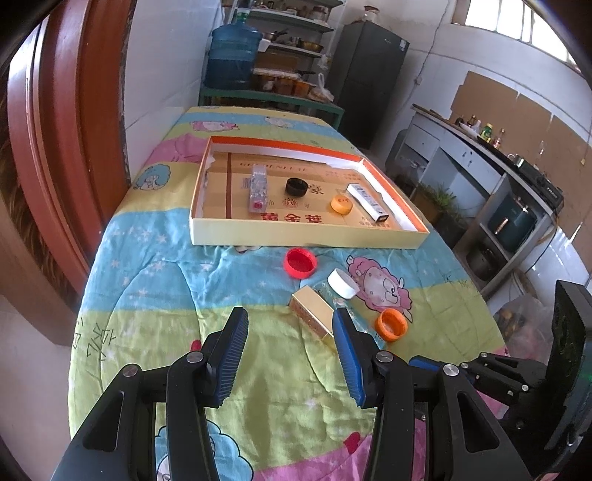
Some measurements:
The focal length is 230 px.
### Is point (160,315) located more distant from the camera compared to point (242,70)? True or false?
False

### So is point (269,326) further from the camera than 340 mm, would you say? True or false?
False

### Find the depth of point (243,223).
Approx. 201 mm

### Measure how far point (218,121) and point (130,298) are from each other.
Approx. 527 mm

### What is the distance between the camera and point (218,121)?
Approx. 507 mm

